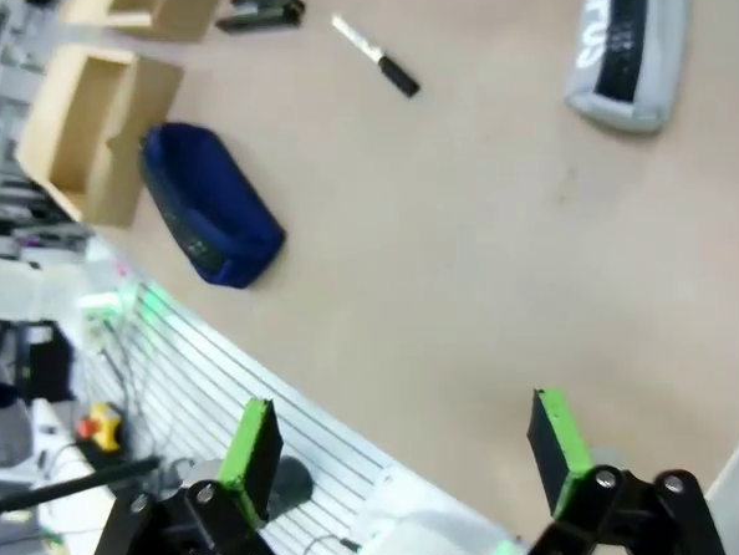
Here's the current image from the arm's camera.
Input: What's the distance to pixel x=569, y=254 from the camera position (centimetres)? Just the number.
Output: 32.4
Input: Give the 3D distance separating the navy case at x=212, y=205 and pixel x=371, y=554. I need it in centimetres. Just the number.
Output: 42.5
Input: Find the real distance, not the image one, between pixel x=233, y=61 and pixel x=617, y=251. I need it in centimetres. Just the number.
Output: 47.6
Input: How far is pixel x=569, y=254 from pixel x=158, y=397 (centimetres)? Just the number.
Output: 75.7
